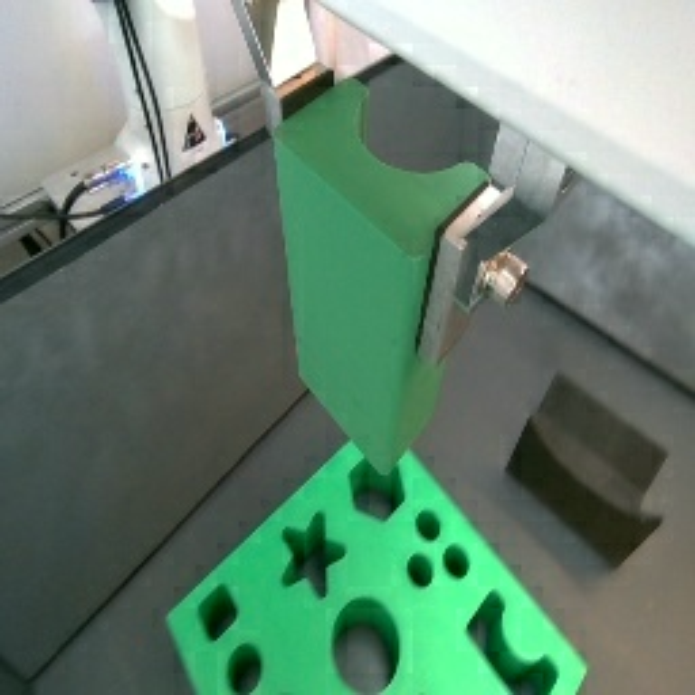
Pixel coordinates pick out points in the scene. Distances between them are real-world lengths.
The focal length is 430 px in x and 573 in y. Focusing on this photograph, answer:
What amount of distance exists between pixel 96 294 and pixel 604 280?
1.958 feet

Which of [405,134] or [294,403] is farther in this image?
[405,134]

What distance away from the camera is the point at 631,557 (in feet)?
1.35

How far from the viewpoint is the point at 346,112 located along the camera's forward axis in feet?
0.46

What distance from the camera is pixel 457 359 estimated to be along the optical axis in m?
0.54

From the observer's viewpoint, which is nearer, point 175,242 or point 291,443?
point 175,242

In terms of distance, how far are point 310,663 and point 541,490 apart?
0.874ft

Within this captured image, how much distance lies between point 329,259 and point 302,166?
0.93 inches

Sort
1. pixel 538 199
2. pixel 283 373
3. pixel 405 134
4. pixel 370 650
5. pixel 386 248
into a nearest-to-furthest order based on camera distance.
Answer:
pixel 538 199, pixel 386 248, pixel 370 650, pixel 283 373, pixel 405 134

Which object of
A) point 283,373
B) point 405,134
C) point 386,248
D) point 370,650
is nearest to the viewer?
point 386,248

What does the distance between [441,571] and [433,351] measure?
26.7 cm

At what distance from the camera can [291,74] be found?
0.14m

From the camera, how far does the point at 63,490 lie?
363 mm

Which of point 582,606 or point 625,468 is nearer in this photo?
point 582,606

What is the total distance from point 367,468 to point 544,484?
0.591ft

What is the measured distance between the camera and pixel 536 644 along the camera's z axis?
1.066 ft

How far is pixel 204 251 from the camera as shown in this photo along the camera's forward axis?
437 millimetres

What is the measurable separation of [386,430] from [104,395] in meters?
0.32

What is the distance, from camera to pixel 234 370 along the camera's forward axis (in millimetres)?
451

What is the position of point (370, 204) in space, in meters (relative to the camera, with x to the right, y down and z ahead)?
(0.009, -0.031, 0.119)

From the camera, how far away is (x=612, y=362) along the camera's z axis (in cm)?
54.1

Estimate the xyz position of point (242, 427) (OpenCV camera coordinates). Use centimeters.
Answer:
(-10.3, 6.2, 45.4)

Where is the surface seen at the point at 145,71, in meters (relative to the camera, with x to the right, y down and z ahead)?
(-0.242, -0.261, 0.525)
